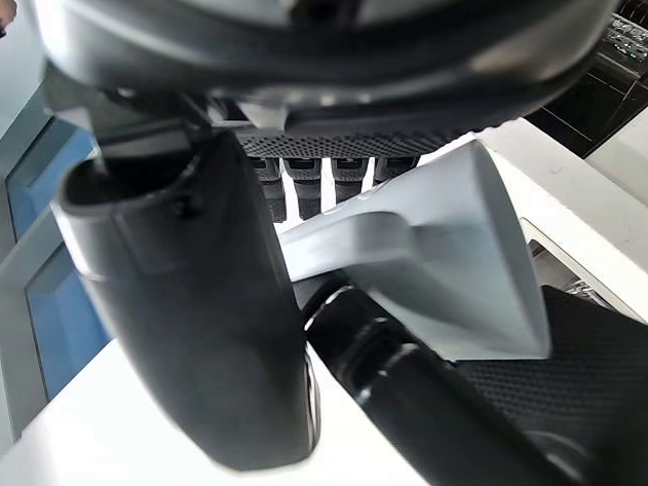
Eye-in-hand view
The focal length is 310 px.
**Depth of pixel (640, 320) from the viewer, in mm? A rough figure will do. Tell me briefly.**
Relative to the camera, pixel (640, 320) sits at a depth of 278 mm.

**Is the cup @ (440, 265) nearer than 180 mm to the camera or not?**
Yes

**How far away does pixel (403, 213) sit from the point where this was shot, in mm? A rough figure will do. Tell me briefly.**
Pixel (403, 213) has a depth from the camera of 86 mm.

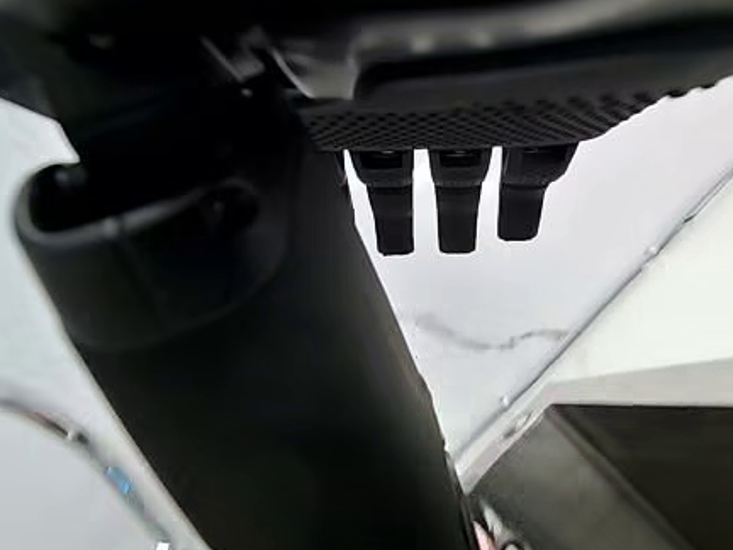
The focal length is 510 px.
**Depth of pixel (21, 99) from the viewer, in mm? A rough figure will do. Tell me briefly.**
Relative to the camera, pixel (21, 99) sits at a depth of 54 mm.

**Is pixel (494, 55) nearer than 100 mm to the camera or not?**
Yes

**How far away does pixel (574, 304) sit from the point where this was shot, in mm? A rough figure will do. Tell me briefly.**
Pixel (574, 304) has a depth from the camera of 493 mm.

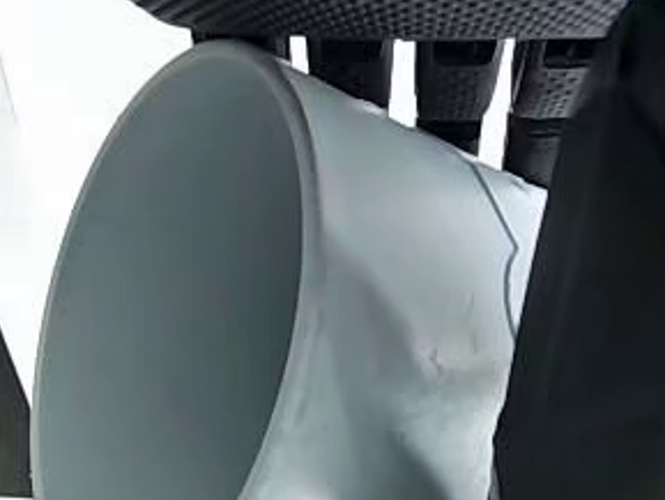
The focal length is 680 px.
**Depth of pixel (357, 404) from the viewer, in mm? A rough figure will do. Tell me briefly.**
Relative to the camera, pixel (357, 404) sits at a depth of 74 mm.

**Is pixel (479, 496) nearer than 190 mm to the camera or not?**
Yes

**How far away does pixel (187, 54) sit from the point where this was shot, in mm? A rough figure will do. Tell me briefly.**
Pixel (187, 54) has a depth from the camera of 100 mm.

